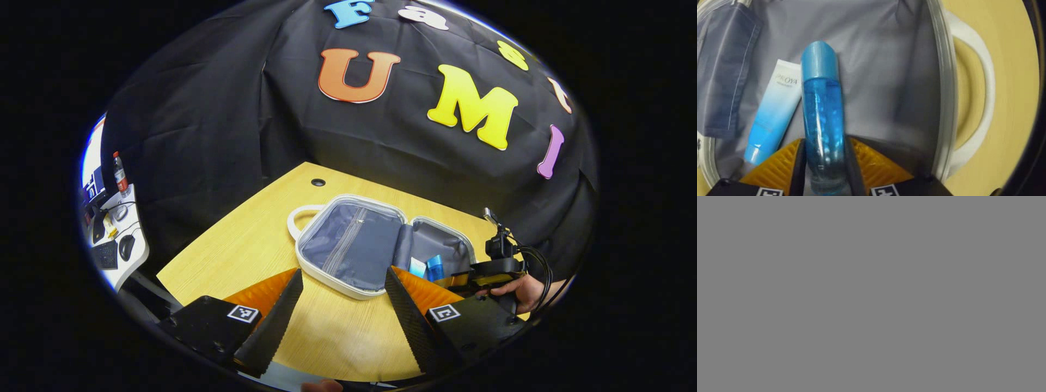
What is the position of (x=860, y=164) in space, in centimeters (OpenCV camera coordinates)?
(-0.5, 4.8, 11.4)

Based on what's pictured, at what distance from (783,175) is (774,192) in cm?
2.2

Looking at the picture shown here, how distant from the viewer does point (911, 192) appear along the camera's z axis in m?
0.080

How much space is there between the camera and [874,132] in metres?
0.165

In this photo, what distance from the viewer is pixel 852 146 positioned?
0.442 feet

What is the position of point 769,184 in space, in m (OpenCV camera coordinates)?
(-0.051, 0.056, 0.081)

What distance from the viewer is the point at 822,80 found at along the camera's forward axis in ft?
0.459

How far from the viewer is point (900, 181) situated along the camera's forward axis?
97 mm

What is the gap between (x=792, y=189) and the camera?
0.266 ft

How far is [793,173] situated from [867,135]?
82mm

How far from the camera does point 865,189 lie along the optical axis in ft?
0.284

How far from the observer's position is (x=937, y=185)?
0.083m

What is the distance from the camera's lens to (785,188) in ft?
0.262

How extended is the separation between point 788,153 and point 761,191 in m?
0.050

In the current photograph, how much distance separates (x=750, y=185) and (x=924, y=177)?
9.0 cm

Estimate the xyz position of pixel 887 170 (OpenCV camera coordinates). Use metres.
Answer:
(0.012, 0.049, 0.108)
